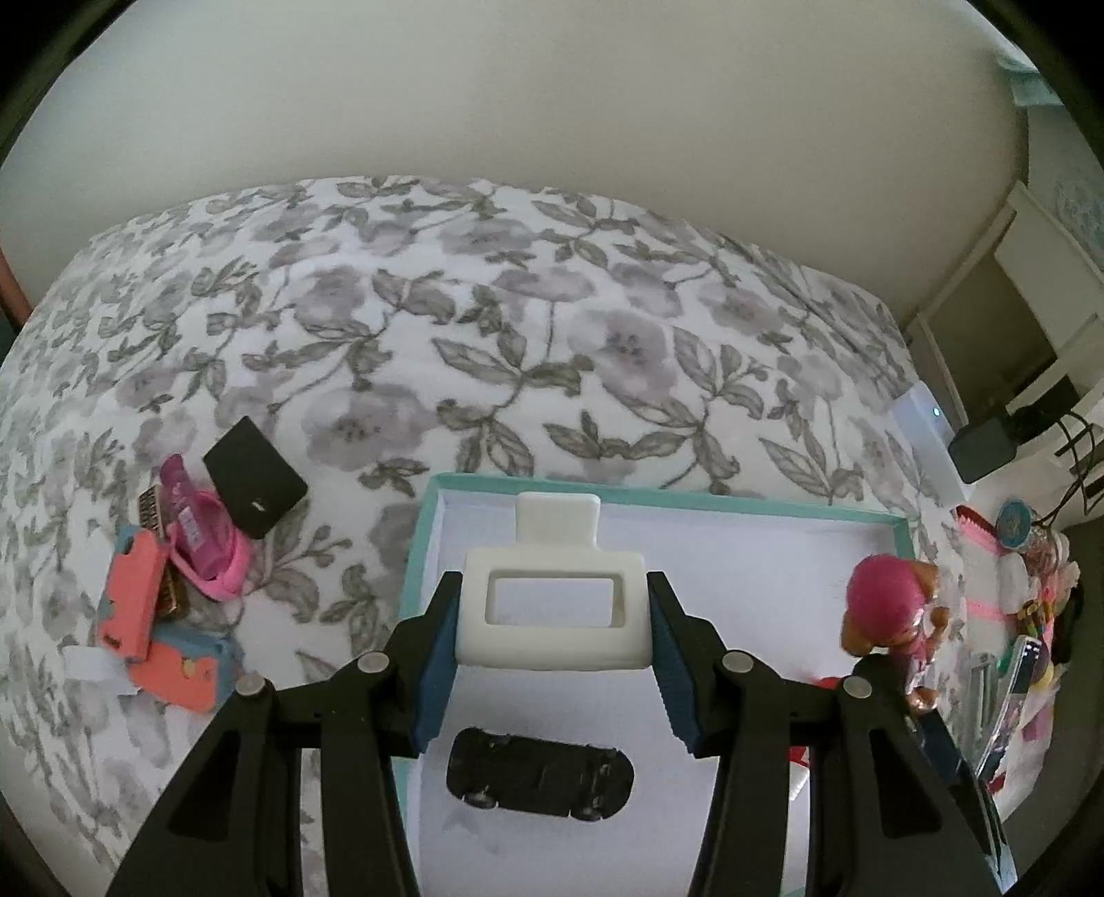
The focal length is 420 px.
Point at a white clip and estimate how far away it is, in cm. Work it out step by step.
Position in the image: (557, 524)
Endpoints: (462, 580), (646, 582)
Size in pixels = sqrt((646 - 462)**2 + (582 - 580)**2) = 184 px
Real size ~ 4.9 cm
Distance from the camera = focal length * real size / size in pixels = 420 * 4.9 / 184 = 11.2 cm
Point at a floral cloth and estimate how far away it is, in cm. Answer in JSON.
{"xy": [400, 331], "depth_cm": 25.0}
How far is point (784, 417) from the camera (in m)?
0.263
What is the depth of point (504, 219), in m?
0.315
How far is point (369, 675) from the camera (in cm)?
7.1
